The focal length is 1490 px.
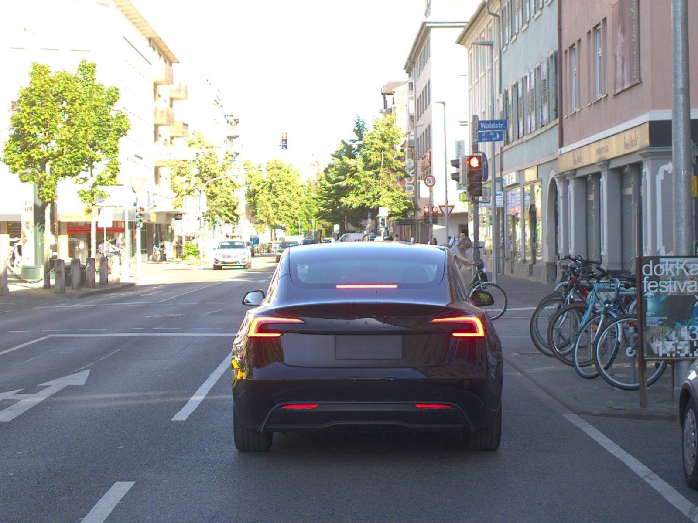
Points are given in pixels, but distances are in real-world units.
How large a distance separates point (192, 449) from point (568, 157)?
35297 millimetres

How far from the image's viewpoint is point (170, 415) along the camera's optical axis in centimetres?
1266

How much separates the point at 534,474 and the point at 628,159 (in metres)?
26.5

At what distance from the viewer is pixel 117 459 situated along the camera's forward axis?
10.1 metres

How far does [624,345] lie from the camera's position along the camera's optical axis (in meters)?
15.2

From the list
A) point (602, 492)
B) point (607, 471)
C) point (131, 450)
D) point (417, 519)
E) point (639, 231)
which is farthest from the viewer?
point (639, 231)

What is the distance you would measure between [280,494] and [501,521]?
4.80 ft

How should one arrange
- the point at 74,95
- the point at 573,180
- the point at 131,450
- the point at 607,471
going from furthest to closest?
1. the point at 74,95
2. the point at 573,180
3. the point at 131,450
4. the point at 607,471

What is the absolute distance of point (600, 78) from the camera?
3900 centimetres

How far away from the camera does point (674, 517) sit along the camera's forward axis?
8.12 meters

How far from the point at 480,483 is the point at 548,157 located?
4104 cm

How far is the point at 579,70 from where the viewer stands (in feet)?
141

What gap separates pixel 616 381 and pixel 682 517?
645 cm

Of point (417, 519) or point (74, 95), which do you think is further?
point (74, 95)

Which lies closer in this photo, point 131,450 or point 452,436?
point 452,436

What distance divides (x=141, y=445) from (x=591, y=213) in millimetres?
31487

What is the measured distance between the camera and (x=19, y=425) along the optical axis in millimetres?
12118

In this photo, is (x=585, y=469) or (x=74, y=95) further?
(x=74, y=95)

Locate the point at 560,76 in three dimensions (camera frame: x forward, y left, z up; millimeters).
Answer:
(46135, -6537, 5682)

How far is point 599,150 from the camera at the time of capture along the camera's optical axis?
38952mm

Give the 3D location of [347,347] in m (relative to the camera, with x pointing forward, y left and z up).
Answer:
(9.56, 0.01, -0.55)

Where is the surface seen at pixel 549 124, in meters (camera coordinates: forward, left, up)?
(49.03, -6.58, 4.47)

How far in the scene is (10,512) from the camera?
27.4 ft
